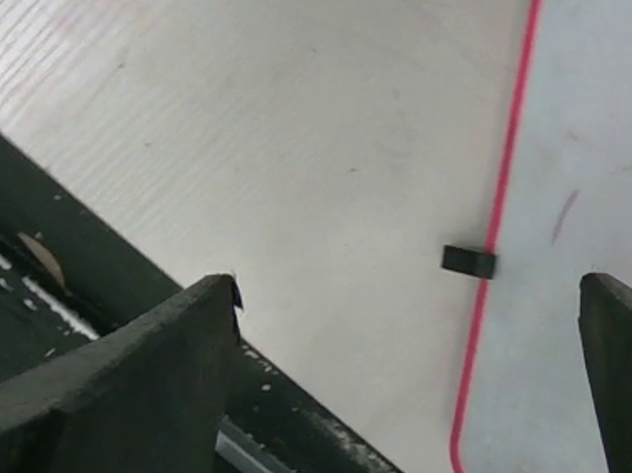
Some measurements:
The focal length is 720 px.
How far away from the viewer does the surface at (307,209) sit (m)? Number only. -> 0.386
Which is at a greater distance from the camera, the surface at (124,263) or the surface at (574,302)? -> surface at (124,263)
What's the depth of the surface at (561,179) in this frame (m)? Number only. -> 0.335
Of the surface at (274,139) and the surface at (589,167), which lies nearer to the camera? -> surface at (589,167)
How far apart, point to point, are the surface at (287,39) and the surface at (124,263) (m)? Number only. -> 0.145
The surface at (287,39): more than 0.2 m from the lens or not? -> Yes.
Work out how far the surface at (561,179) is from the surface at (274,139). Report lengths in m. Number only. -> 0.147
